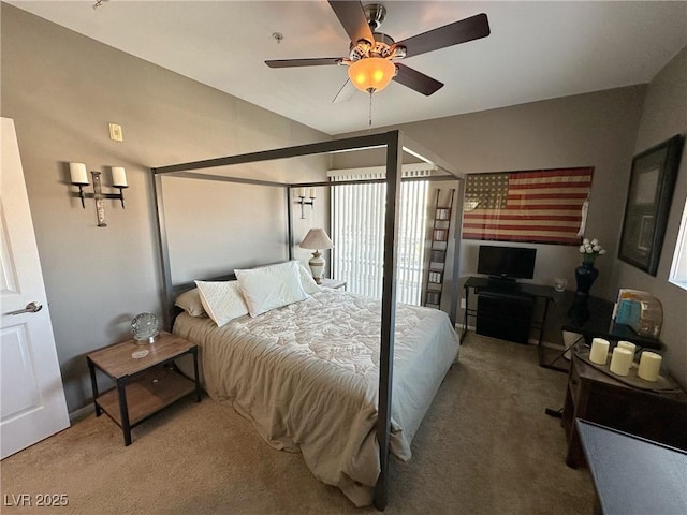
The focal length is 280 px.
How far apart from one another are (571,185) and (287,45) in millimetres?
3075

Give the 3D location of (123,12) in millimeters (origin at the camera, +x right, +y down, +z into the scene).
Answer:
(-1339, -1496, 1697)

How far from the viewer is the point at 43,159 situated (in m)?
1.81

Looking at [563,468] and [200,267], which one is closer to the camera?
[563,468]

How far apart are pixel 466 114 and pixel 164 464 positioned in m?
4.26

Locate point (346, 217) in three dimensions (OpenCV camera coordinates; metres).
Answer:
(0.04, -0.63, 4.36)

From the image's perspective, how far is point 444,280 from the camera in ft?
12.1

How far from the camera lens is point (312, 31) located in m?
1.86

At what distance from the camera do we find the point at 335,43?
1.99 meters

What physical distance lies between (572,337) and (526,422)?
106 cm

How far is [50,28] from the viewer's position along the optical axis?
5.84 ft

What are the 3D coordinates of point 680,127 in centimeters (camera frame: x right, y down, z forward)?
(232, -90, 192)

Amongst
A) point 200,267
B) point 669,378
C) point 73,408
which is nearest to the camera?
point 669,378

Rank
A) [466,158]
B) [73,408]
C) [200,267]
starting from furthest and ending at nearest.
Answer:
[466,158], [200,267], [73,408]

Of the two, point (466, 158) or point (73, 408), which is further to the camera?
point (466, 158)

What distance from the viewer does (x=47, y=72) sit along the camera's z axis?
1.79 metres

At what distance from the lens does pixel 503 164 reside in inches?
128

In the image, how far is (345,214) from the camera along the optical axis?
4.37 metres

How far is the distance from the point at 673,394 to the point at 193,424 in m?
2.87

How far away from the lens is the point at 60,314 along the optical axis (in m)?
1.95

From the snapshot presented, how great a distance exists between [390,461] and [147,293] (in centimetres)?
230

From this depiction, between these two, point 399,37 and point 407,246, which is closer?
point 399,37

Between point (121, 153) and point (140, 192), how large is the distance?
0.99 ft
